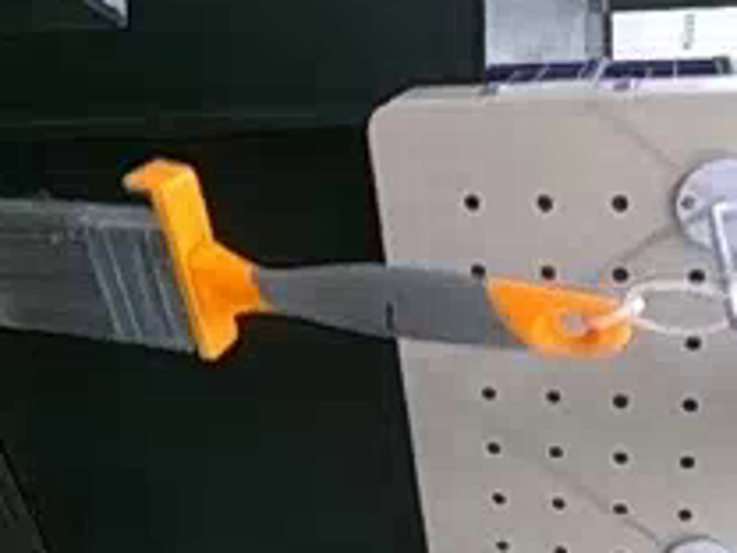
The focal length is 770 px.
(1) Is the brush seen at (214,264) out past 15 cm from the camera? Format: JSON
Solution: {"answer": true}
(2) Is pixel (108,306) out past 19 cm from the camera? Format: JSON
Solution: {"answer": true}
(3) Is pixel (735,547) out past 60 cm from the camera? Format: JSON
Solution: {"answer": false}
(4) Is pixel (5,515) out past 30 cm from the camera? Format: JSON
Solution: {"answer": true}
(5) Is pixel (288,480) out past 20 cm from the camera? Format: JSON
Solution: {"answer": true}
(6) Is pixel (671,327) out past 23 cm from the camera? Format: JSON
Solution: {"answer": true}
